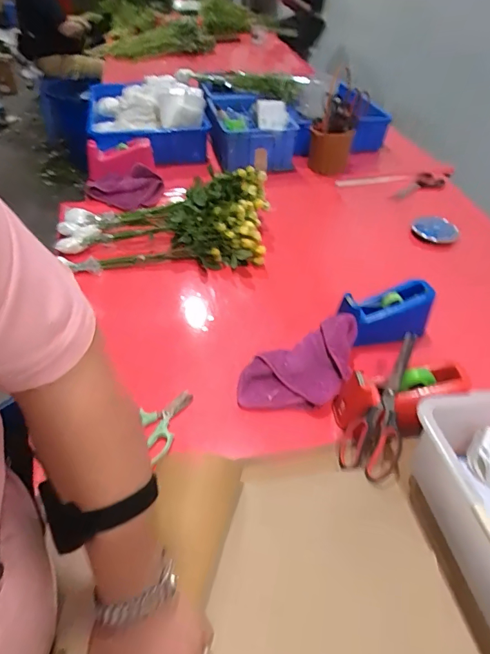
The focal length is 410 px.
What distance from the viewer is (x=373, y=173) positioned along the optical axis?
1394mm

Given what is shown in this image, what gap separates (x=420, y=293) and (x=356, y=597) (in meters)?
0.548

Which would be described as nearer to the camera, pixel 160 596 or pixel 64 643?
pixel 160 596

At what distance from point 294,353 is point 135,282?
18.28 inches

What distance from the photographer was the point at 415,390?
2.177ft

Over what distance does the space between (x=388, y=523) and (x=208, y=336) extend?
1.959 feet

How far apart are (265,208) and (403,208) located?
440 millimetres

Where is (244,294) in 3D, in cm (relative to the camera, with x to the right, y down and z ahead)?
(-0.2, -7.9, 101.0)

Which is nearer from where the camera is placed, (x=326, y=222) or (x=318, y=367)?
(x=318, y=367)

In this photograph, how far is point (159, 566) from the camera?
395 mm

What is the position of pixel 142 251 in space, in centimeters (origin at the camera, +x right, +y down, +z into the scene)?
(-26.9, -19.8, 109.0)

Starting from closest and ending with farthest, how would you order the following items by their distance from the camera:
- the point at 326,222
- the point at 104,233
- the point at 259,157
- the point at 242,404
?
the point at 242,404
the point at 104,233
the point at 326,222
the point at 259,157

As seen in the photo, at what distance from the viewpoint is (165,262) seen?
104.3cm

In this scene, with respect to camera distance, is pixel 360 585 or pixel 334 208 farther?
pixel 334 208

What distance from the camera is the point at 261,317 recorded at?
3.237ft

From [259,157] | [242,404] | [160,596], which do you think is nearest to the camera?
[160,596]

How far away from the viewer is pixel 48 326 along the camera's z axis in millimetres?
290

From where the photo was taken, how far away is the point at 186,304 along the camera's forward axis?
101.5 centimetres

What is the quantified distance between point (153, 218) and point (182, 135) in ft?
1.661

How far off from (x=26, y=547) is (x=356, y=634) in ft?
1.174

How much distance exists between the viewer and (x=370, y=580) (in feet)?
1.543

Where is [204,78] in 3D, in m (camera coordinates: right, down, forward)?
(-0.176, -1.068, 1.777)

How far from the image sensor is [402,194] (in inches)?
55.47
